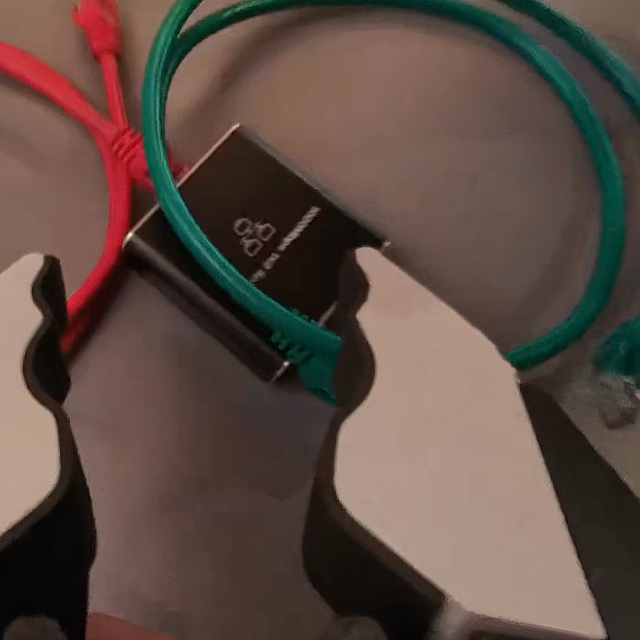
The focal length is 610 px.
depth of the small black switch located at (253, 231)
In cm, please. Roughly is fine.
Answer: 17
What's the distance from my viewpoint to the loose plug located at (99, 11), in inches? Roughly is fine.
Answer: 8
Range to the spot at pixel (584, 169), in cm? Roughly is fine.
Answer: 22
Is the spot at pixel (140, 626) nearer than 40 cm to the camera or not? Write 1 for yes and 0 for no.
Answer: 1
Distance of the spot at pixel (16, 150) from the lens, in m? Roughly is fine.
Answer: 0.19
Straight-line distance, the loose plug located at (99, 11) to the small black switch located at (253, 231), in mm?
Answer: 102
